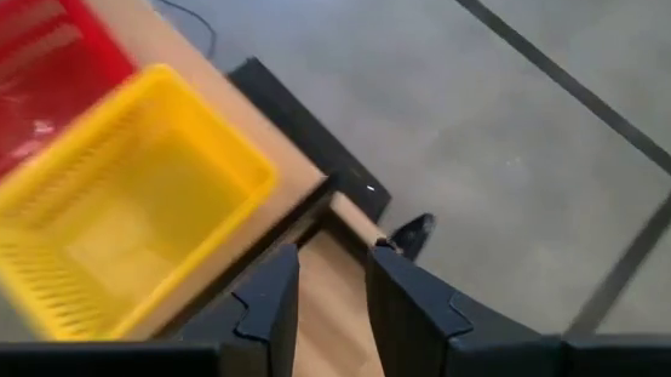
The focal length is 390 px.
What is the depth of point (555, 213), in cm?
135.1
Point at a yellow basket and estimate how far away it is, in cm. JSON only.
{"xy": [99, 224], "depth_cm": 28.1}
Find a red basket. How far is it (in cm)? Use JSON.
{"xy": [16, 63], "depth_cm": 32.6}
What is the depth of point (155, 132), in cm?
28.8
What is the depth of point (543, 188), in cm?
137.2
